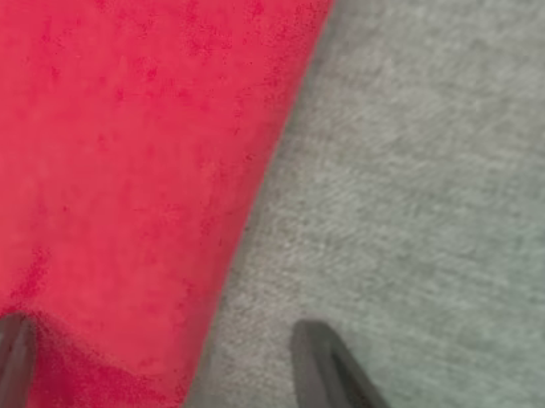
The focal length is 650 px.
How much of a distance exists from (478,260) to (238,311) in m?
0.037

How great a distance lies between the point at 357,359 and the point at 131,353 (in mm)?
37

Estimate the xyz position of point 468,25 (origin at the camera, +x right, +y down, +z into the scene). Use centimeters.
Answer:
(2.6, -2.5, 10.1)

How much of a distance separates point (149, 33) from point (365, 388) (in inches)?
2.52

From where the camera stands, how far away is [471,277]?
0.102m

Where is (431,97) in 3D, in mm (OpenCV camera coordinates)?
(22, -15, 103)

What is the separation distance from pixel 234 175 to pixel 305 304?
0.078ft

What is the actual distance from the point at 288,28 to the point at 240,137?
17mm

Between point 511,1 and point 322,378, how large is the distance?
5.7cm

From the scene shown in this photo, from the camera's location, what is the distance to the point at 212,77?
10.5cm

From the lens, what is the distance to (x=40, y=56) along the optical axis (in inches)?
4.40

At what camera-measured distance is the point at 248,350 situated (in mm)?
111

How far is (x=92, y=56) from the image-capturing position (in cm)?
10.9

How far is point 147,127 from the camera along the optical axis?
107 millimetres

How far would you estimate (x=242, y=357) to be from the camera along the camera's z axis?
11.1cm

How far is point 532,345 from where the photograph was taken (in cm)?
10.0

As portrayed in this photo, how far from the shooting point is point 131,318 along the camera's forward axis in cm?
10.8

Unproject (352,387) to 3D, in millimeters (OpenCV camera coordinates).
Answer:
(11, 25, 92)
